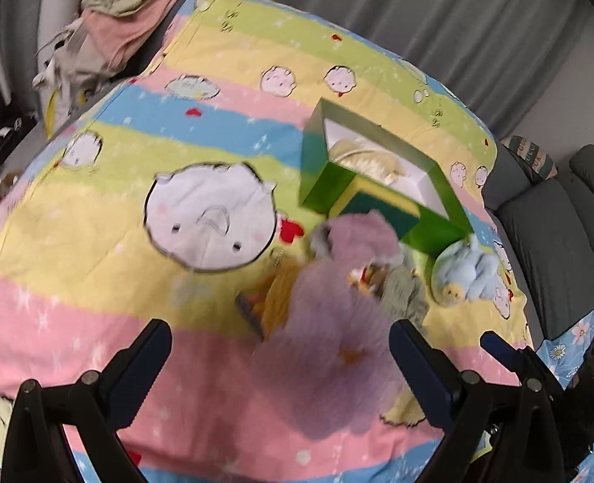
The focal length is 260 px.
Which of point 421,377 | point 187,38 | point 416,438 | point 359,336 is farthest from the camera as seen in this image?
point 187,38

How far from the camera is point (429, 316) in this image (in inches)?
12.10

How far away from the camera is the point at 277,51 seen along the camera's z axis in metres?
0.444

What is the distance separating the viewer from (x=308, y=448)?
0.526 feet

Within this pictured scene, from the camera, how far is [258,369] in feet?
0.443

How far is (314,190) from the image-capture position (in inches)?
11.48

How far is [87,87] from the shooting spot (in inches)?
12.74

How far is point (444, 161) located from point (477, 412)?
76.3 centimetres

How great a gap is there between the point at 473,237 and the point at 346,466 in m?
0.322

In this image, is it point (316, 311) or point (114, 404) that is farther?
point (316, 311)

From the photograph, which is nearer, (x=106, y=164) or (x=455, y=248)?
(x=106, y=164)

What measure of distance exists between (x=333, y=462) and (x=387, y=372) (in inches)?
3.91

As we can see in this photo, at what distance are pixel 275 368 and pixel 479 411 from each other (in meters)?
0.109

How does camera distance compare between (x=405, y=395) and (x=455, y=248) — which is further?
(x=455, y=248)

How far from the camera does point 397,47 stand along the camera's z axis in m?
0.777

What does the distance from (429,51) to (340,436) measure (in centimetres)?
127.1

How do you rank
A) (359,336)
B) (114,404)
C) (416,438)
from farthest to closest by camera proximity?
(416,438) → (359,336) → (114,404)

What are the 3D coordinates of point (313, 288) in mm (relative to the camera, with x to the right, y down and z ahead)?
(10, 27, 150)

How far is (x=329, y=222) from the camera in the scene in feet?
0.785

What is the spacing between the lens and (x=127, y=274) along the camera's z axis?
0.187 meters

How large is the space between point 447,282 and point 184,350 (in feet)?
1.007

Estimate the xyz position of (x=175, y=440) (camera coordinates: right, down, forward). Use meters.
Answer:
(-0.084, 0.140, 0.129)

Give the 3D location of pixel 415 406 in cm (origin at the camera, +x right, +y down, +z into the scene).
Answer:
(12.6, 17.0, 21.1)
